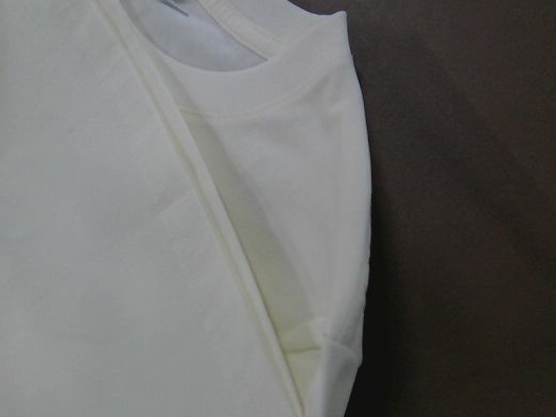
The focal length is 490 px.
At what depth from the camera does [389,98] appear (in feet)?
0.720

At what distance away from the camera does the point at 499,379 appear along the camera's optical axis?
192 millimetres

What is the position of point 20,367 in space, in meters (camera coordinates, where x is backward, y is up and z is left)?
(-0.239, -0.079, 0.127)

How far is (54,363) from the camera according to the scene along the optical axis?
0.236 m

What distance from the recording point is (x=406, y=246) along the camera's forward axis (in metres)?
0.208

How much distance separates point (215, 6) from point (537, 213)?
0.573ft

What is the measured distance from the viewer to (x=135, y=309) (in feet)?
0.753

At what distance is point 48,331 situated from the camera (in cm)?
23.9

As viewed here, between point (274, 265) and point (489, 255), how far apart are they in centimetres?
9.0

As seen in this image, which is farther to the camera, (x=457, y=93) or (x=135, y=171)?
(x=135, y=171)

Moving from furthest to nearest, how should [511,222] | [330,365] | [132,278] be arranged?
[132,278]
[511,222]
[330,365]

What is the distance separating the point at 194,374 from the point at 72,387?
63 millimetres

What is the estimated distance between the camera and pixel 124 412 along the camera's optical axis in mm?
223

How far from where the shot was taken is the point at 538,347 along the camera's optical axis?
0.191 metres

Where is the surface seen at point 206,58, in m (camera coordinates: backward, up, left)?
(-0.241, 0.073, 0.035)

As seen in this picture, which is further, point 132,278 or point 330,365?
point 132,278

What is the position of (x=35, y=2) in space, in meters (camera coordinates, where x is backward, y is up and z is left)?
(-0.268, 0.112, 0.132)

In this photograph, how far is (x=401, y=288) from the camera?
0.206 meters

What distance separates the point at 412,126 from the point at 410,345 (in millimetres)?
93

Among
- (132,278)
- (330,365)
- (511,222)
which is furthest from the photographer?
(132,278)

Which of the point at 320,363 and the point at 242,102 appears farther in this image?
the point at 242,102

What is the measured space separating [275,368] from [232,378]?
24 millimetres

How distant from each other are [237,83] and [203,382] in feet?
0.458
